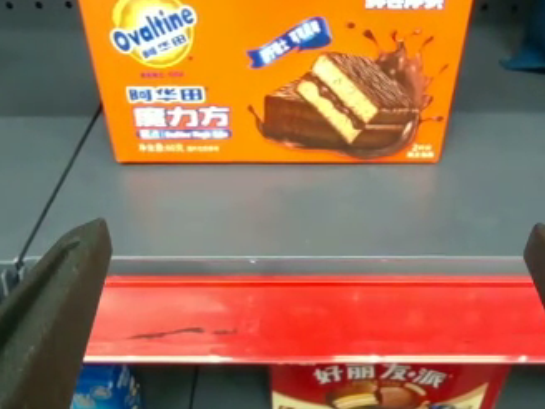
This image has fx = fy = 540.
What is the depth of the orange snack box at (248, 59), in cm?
27.2
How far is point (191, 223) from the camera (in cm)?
26.2
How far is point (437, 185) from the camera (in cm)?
28.6
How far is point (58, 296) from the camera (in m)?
0.097
